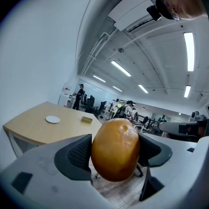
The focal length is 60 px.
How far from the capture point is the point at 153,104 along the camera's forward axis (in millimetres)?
4053

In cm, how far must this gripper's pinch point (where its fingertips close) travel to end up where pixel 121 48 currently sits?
225.9

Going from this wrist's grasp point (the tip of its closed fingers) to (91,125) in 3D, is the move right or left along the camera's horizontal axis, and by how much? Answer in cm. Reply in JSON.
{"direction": "left", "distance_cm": 20.7}

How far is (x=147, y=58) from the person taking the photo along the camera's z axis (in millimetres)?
1704

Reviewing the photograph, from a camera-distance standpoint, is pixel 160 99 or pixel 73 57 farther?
pixel 160 99

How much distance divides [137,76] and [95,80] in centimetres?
352.5

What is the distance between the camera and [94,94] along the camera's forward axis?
543.7 cm

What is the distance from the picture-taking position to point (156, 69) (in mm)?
1965

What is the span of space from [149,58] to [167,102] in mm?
3900

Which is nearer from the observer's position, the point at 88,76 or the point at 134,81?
the point at 134,81

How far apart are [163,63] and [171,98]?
11.201 ft

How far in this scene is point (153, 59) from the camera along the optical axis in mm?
1648

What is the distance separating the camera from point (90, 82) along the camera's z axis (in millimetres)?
5262

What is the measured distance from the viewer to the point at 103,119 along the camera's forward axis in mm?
3733

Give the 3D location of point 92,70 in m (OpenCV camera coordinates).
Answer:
(-1.155, -2.972, 5.066)

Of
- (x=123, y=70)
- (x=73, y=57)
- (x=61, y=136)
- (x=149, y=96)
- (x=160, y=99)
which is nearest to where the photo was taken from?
(x=61, y=136)

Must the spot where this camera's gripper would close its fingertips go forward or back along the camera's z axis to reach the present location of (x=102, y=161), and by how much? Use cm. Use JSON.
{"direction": "back", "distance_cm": 4.8}

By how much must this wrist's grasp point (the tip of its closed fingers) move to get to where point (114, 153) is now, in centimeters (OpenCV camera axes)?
(-1.7, 0.1, -5.0)

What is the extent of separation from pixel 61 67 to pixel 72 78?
250.2 centimetres

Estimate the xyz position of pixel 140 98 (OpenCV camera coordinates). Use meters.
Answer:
(3.199, -0.578, 4.898)

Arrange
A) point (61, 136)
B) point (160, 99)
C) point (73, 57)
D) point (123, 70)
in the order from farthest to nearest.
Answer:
point (160, 99) → point (123, 70) → point (73, 57) → point (61, 136)

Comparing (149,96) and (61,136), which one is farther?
(149,96)

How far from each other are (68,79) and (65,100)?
2.983ft

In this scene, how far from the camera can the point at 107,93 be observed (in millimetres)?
5764

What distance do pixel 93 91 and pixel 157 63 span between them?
15.943ft

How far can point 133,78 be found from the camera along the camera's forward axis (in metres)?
4.046

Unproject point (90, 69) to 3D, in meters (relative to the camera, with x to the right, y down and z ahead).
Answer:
(-1.292, -3.020, 5.006)
